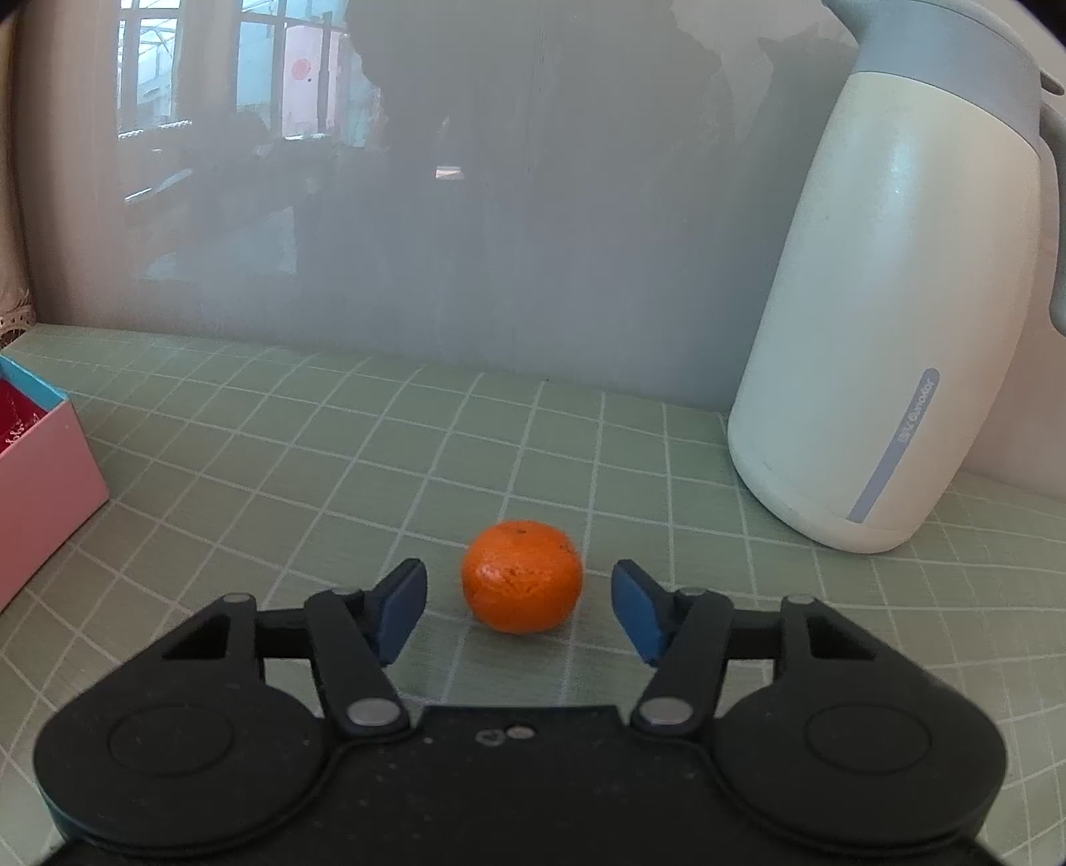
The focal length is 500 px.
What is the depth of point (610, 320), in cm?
30.7
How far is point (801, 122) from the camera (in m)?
0.207
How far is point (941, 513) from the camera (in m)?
0.232
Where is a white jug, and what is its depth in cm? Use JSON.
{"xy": [892, 320], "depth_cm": 15.0}
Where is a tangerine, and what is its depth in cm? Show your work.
Pixel: (521, 577)
Opposite edges: (460, 577), (583, 577)
Span in pixels = 583 − 460 = 123 px
Physical span ≈ 4.0 cm
Distance = focal length × physical span / span in pixels = 500 × 4.0 / 123 = 16.3 cm
